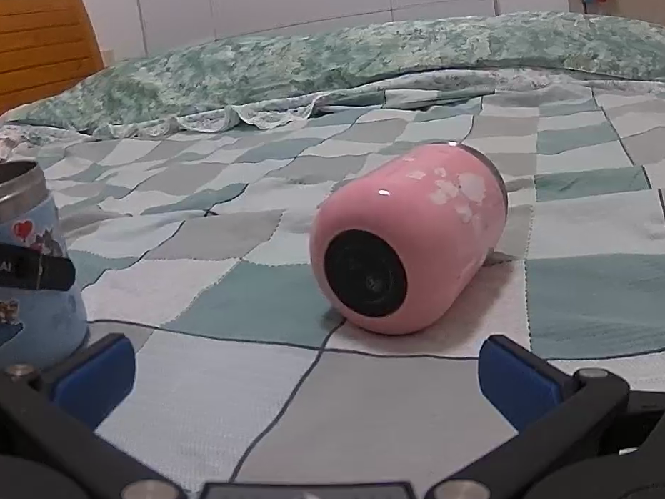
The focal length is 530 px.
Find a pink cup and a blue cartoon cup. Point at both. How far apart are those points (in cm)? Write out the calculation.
Pink cup: at (404, 234), depth ≈ 23.9 cm
Blue cartoon cup: at (3, 201), depth ≈ 24.8 cm
Offset in the image plane ≈ 20.5 cm
Depth offset = 24.8 - 23.9 = 0.9 cm
Total distance = sqrt(offset in the image plane^2 + depth offset^2) = sqrt(20.5^2 + 0.9^2) = 20.5 cm
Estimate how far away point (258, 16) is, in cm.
235.7
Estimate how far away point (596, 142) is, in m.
0.535
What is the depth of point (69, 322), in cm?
28.4
